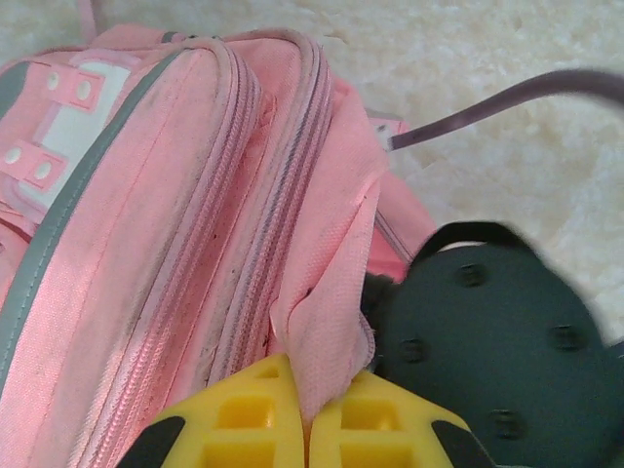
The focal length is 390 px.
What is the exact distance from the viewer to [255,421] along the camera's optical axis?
0.238 ft

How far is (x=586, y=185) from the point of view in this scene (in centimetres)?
46.3

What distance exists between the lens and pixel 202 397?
70 mm

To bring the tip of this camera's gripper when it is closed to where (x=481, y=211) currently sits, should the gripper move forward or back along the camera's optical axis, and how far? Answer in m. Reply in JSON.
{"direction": "forward", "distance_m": 0.346}

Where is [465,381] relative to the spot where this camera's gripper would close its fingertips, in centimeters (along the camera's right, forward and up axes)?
(4.1, 0.5, -0.3)

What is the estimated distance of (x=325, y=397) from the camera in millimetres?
70

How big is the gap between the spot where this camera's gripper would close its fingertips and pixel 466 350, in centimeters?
4.2

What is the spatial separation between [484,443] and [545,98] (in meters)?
0.49

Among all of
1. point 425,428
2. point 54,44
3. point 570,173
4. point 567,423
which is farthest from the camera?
point 570,173

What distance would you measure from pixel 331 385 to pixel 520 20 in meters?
0.55

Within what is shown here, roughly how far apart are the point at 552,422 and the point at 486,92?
44.7cm

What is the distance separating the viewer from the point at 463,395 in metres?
0.10

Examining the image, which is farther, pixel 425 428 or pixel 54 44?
pixel 54 44

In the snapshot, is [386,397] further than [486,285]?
No

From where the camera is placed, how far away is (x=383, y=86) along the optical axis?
43.1cm

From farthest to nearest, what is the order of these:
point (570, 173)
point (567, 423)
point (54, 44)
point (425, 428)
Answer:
point (570, 173) > point (54, 44) > point (567, 423) > point (425, 428)

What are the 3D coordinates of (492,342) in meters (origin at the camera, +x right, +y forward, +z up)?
(0.049, 0.100, -0.028)

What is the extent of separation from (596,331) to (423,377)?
0.04 metres

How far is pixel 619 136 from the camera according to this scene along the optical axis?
474mm

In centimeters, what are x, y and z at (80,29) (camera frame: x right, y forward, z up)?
(-22.9, 38.5, 21.1)

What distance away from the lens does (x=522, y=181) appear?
45.0cm

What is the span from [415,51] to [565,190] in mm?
246

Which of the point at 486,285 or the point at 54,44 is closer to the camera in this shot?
the point at 486,285

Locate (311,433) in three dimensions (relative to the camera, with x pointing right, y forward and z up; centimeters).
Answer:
(0.1, 6.2, -3.2)

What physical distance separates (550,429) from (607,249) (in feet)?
1.59

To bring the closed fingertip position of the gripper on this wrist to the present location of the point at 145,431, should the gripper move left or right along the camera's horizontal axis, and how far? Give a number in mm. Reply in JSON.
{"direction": "left", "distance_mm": 26}

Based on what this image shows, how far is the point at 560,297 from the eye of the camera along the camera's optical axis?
0.10 meters
